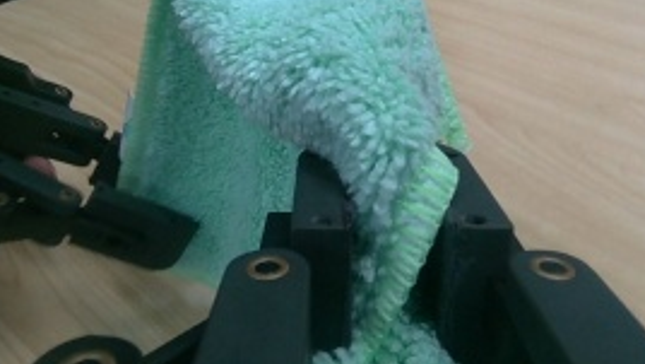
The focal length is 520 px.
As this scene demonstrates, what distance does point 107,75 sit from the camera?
354mm

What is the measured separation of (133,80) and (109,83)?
0.052 ft

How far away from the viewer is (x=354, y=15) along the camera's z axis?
10.6 centimetres

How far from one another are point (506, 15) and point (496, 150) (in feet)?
0.55

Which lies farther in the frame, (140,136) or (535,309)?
(140,136)

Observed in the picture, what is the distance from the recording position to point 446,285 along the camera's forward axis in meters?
0.08

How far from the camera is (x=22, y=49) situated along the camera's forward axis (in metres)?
0.39

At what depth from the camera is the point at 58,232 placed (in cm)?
18.6

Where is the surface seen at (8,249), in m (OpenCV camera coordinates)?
(-0.145, 0.031, 0.245)

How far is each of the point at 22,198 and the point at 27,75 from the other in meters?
0.06

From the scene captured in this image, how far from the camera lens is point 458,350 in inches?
3.30

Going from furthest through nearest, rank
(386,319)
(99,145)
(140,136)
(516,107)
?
(516,107), (99,145), (140,136), (386,319)

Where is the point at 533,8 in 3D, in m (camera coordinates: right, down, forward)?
(0.167, -0.138, 0.404)

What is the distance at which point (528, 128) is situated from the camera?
29.3 centimetres

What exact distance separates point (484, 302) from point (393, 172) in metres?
0.03

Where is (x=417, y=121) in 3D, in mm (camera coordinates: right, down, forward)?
(17, -11, 91)

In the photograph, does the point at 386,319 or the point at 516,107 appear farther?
the point at 516,107

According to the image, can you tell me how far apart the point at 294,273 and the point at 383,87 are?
0.128 ft

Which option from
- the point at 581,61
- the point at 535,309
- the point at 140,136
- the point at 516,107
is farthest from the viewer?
the point at 581,61

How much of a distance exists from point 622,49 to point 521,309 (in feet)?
1.17

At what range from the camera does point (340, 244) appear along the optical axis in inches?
3.11

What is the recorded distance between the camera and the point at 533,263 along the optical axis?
0.07 metres

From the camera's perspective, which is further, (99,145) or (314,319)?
(99,145)
